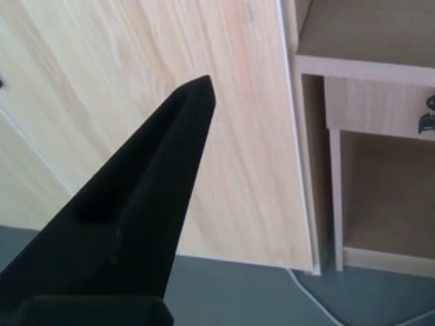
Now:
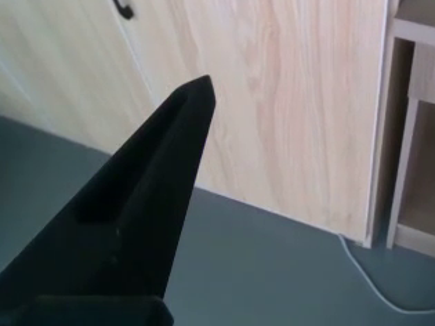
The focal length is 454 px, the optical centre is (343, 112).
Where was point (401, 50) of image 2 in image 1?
[310, 85]
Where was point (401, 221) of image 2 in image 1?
[346, 244]
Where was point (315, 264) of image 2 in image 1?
[266, 304]
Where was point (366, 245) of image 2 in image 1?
[316, 272]
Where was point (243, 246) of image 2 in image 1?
[185, 301]
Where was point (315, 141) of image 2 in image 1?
[240, 185]
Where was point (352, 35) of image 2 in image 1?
[255, 76]
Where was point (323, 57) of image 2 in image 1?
[229, 102]
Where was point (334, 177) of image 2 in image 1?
[268, 216]
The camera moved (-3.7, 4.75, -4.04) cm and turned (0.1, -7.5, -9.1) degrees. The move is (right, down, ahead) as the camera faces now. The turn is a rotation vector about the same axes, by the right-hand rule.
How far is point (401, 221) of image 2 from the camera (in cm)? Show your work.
In image 1: (346, 244)
Lens distortion: small
Without the rotation = (346, 244) rotated by (-0.1, 7.5, 9.1) degrees = (384, 249)
Disparity in y = 249 - 221 = 28 px
Pixels from centre = 249 - 112 = 137 px
Depth = (focal length × move down - pixels from centre × move ahead) / disparity = (454 × 4.75 - 137 × (-4.04)) / 28 = (2156.5 - (-553.48)) / 28 = 2709.98 / 28 = 96.8 cm
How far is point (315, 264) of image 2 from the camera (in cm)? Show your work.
In image 1: (266, 304)
Lens distortion: small
Without the rotation = (266, 304) rotated by (-0.1, 7.5, 9.1) degrees = (297, 292)
Disparity in y = 292 - 264 = 28 px
Pixels from centre = 292 - 112 = 180 px
Depth = (focal length × move down - pixels from centre × move ahead) / disparity = (454 × 4.75 - 180 × (-4.04)) / 28 = (2156.5 - (-727.2)) / 28 = 2883.7 / 28 = 103.0 cm
